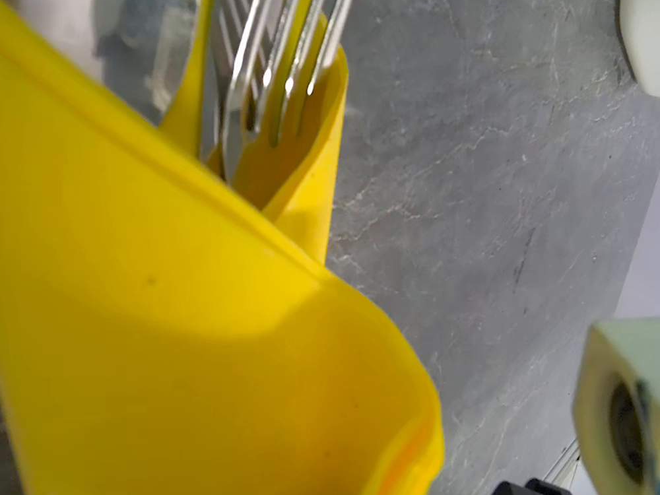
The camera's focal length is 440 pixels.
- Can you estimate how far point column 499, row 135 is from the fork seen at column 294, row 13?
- 11.5 cm.
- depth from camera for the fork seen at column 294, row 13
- 10.3 cm.
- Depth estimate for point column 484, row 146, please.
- 17.9 cm.
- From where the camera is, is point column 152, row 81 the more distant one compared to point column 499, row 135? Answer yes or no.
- No.
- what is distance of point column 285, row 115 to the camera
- 10.2 cm.
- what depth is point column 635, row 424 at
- 7.7 cm.
